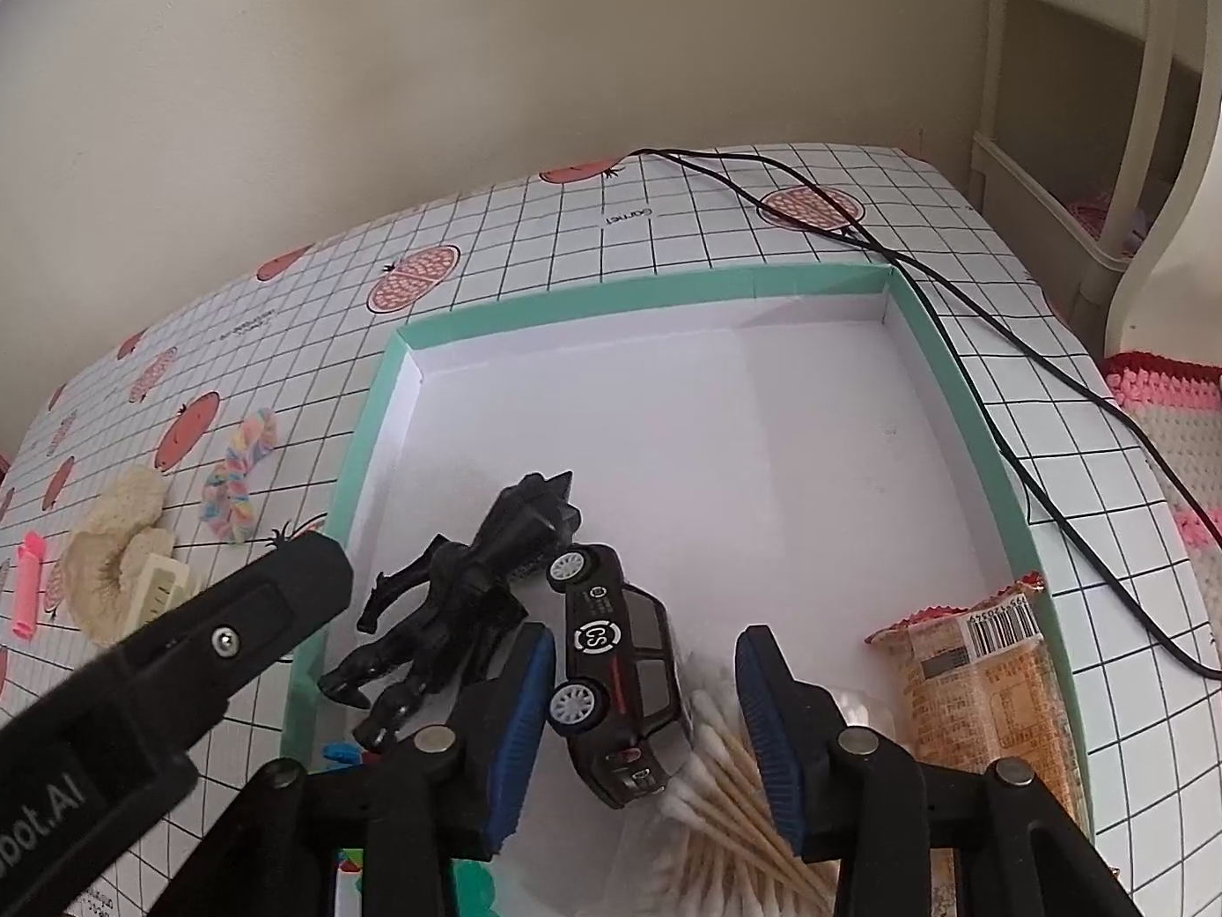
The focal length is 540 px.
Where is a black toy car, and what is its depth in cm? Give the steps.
Position in the image: (622, 676)
Edge pixels: (563, 676), (675, 674)
Apparent size = √((675 − 563)² + (676 − 674)²) = 112 px
True size ≈ 2.6 cm
Depth = focal length × true size / apparent size = 540 × 2.6 / 112 = 12.5 cm
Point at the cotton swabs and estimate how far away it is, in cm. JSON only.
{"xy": [737, 835], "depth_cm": 10.7}
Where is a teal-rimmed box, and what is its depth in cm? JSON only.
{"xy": [964, 422], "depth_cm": 16.4}
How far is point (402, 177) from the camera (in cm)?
40.3
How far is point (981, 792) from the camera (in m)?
0.063
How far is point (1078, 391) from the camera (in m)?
0.190
